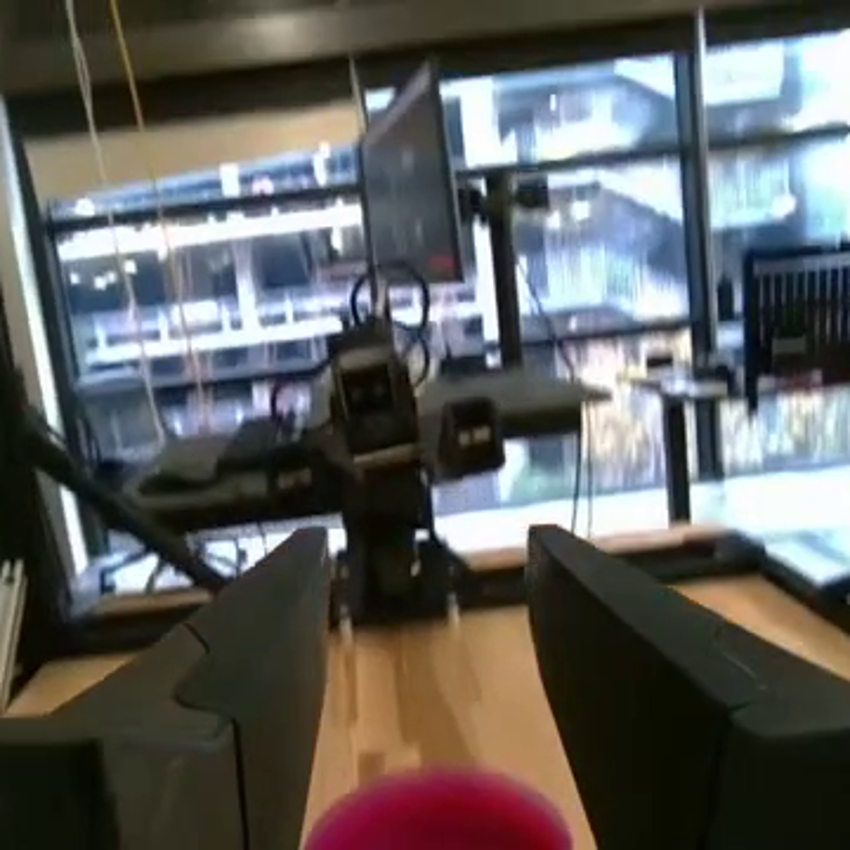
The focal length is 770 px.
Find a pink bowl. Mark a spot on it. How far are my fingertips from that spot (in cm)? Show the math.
Where the fingertips would meet: at (436, 556), depth ≈ 10.9 cm
Pink bowl: at (426, 811), depth ≈ 38.0 cm
Ahead = object depth - fingertip depth = 38.0 - 10.9 = 27.1 cm
Right of the fingertips ≈ 2.1 cm
Down from the fingertips ≈ 17.4 cm
Straight-line distance = √(ahead² + right² + down²) = √(27.1² + 2.1² + 17.4²) = 32.3 cm
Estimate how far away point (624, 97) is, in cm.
377.3
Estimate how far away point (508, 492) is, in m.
3.43
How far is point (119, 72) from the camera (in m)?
3.64
